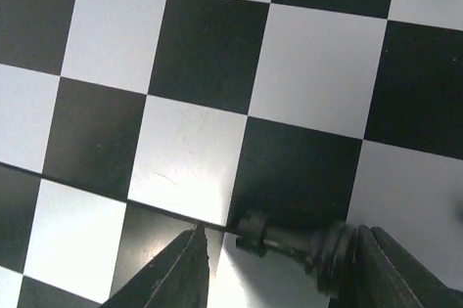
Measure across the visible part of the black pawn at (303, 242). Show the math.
Actual size ≈ 3.0 cm
Edge pixels: (245, 214), (350, 266)
Apparent size = √((350 - 245)² + (266 - 214)²) = 117 px
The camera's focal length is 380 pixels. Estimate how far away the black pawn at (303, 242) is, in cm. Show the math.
Depth = focal length × actual size / apparent size = 380 × 3.0 / 117 = 9.7 cm
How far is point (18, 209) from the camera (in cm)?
12.2
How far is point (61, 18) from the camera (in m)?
0.120
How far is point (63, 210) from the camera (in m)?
0.118
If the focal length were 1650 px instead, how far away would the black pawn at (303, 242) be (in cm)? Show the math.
Depth = focal length × actual size / apparent size = 1650 × 3.0 / 117 = 42.3 cm
